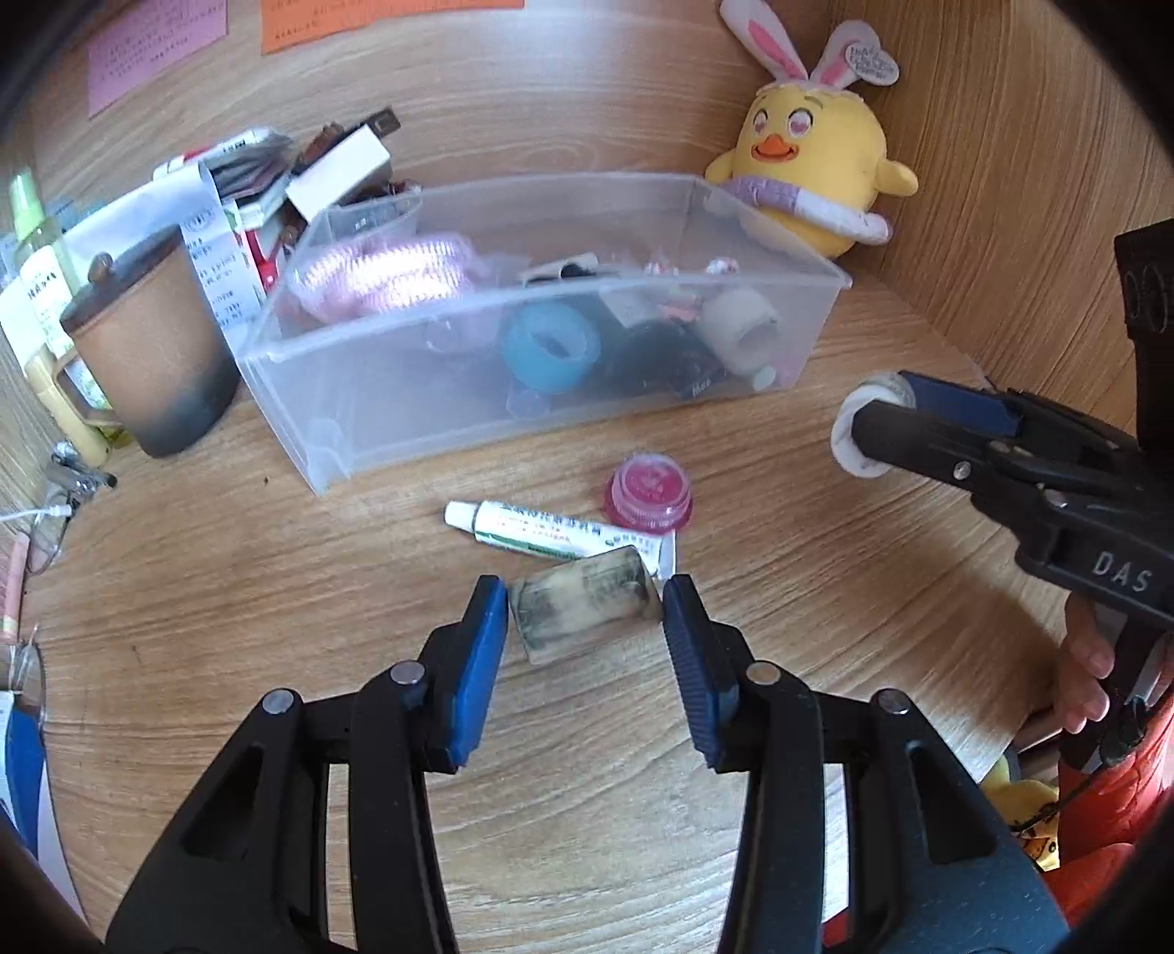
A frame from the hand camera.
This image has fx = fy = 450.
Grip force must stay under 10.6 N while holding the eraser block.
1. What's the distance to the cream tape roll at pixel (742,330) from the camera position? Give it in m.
0.184 m
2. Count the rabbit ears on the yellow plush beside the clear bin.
The plush has two rabbit ears.
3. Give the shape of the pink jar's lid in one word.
Round
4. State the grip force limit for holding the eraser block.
The grip force limit is 10.6 N.
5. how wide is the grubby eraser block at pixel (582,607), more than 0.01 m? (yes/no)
Yes
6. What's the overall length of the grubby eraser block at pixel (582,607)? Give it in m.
0.039 m
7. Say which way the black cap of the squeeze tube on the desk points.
The cap is white; it points left.
